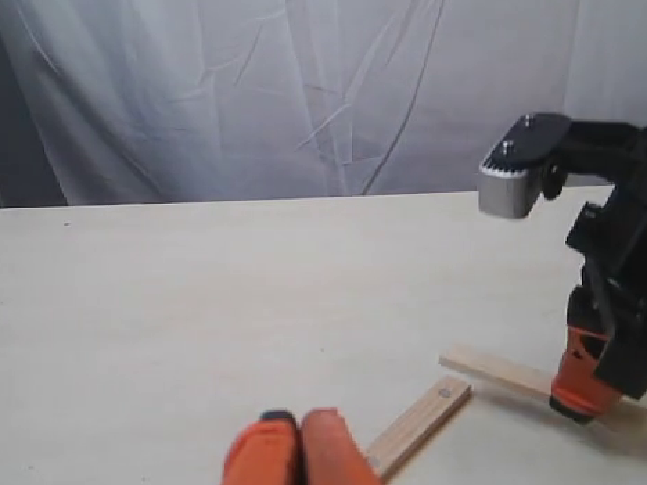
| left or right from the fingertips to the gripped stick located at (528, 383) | right |
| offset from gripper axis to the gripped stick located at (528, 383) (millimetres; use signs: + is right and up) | 144, -139 |
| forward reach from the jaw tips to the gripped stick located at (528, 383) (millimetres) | 275 |
